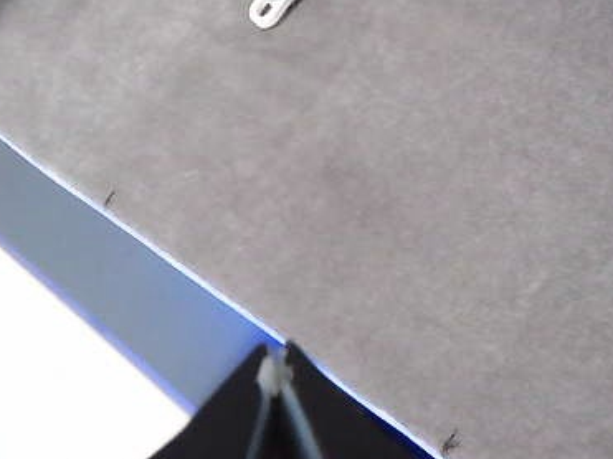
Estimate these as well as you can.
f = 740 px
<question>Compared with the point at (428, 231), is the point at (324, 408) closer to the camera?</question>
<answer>Yes.</answer>
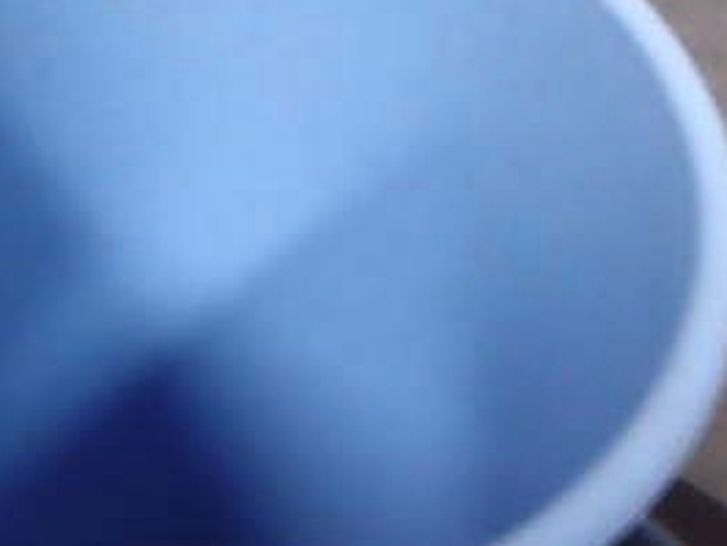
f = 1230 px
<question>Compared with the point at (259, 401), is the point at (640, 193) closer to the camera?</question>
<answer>Yes.</answer>
